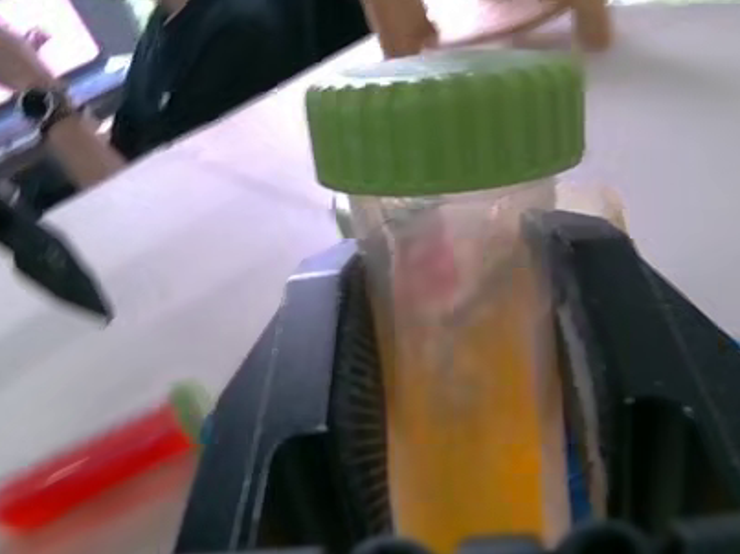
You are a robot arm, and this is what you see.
Q: Given the surface at <243, 226> and the green cap at <447, 129>, return the one closer to the camera.
A: The surface at <243, 226> and the green cap at <447, 129> differ in depth, and the closer of them is the green cap at <447, 129>.
Q: If you stretched a string from the surface at <478, 301> straight to the green cap at <447, 129>, how long would it be?
A: Between the surface at <478, 301> and the green cap at <447, 129>, the distance is 24 millimetres.
Q: Camera-to-surface at <483, 136> range?
A: The camera is separated from the surface at <483, 136> by 82 millimetres.
